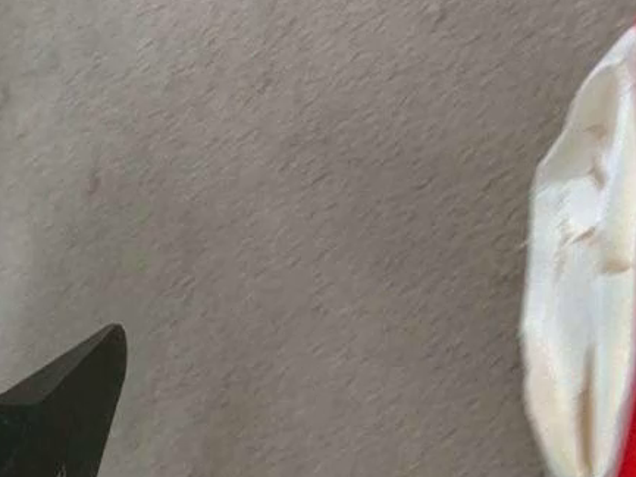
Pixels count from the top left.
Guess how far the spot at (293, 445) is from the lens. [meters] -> The camera is 0.318 meters from the spot at (293, 445).
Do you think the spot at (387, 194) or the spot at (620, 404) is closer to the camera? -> The spot at (620, 404) is closest.
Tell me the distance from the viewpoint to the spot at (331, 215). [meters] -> 0.325 meters from the camera.
